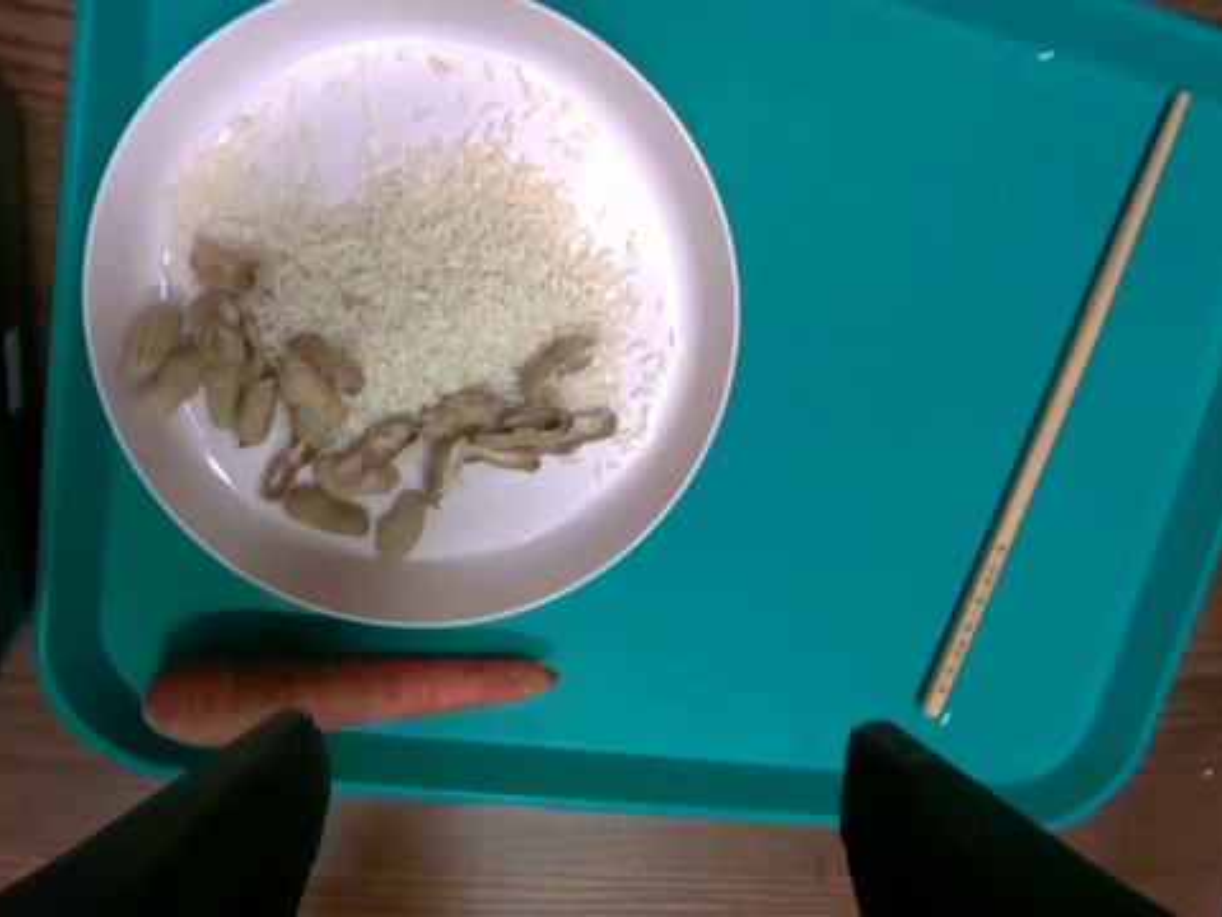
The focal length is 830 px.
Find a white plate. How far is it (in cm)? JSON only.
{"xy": [395, 72], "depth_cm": 23.3}
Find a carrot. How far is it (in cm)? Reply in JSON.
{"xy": [210, 699], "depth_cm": 25.3}
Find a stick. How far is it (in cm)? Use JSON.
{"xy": [989, 564], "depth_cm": 31.2}
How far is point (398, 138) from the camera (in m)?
0.237
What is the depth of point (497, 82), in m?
0.238
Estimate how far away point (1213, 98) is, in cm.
28.3
